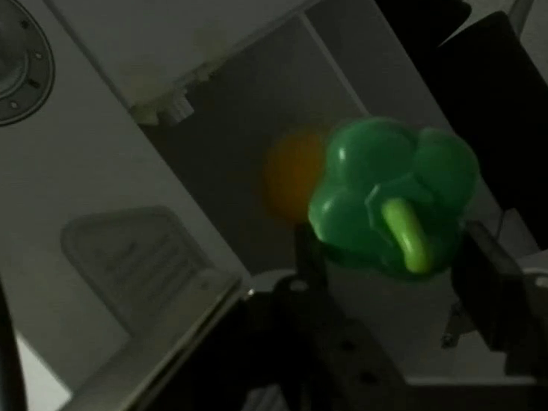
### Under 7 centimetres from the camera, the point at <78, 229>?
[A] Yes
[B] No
B

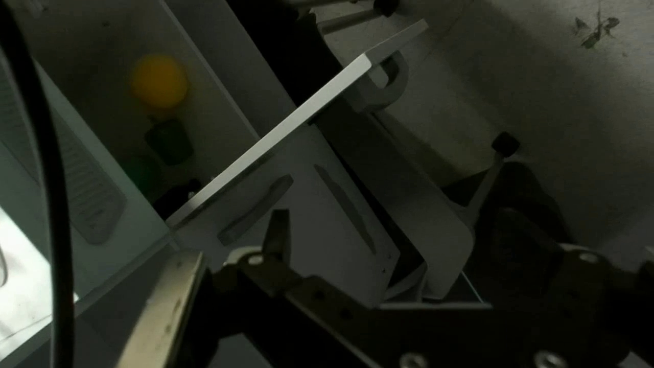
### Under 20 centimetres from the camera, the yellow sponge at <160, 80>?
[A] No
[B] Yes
A

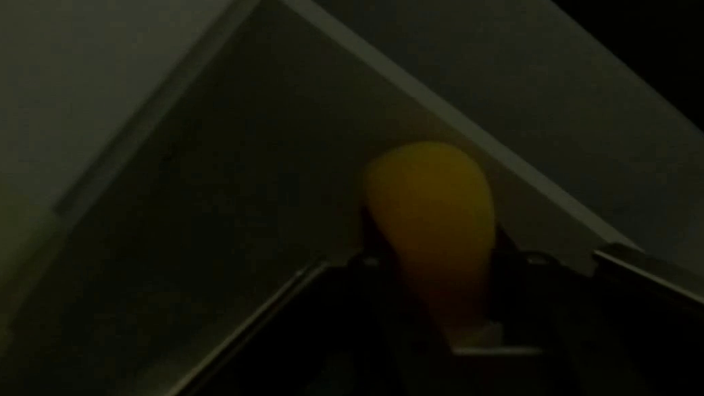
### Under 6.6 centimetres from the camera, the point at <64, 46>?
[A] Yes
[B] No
B

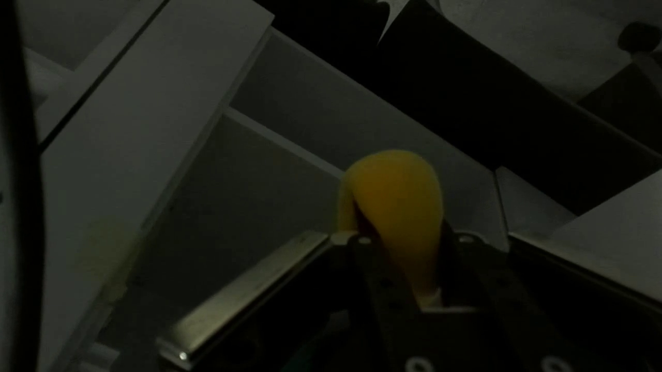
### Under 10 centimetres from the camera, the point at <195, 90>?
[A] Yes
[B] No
B

